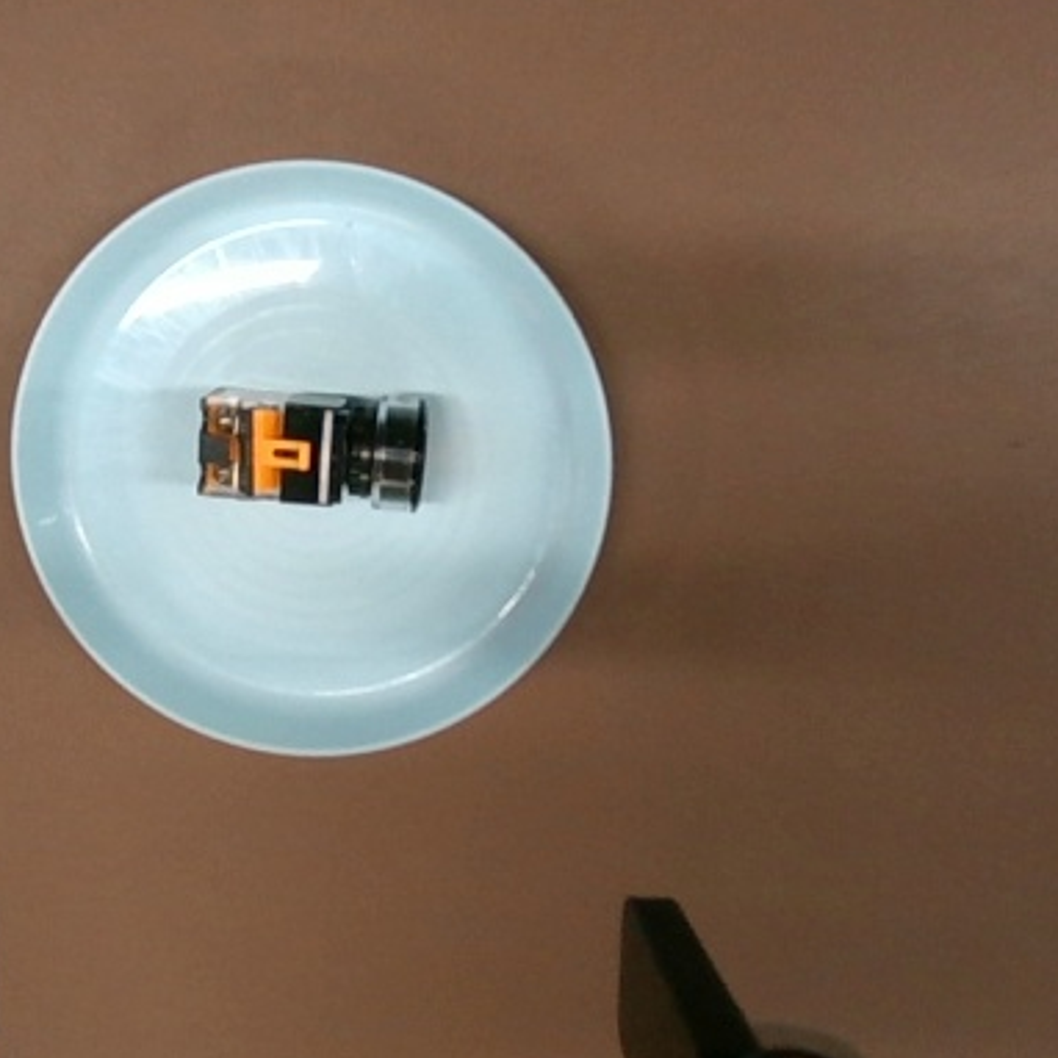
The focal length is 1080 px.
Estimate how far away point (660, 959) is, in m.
0.13
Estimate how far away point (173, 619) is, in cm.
35.9
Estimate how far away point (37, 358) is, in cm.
32.4
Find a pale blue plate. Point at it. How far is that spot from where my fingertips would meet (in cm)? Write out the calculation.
Where the fingertips would meet: pixel (304, 957), depth: about 16.4 cm
Pale blue plate: pixel (281, 624), depth: about 36.0 cm
Forward = object depth - fingertip depth = 36.0 - 16.4 = 19.6 cm
Right of the fingertips: about -2.0 cm
Down from the fingertips: about -3.8 cm
Straight-line distance = sqrt(forward^2 + right^2 + down^2) = sqrt(19.6^2 + (-2.0)^2 + (-3.8)^2) = 20.1 cm
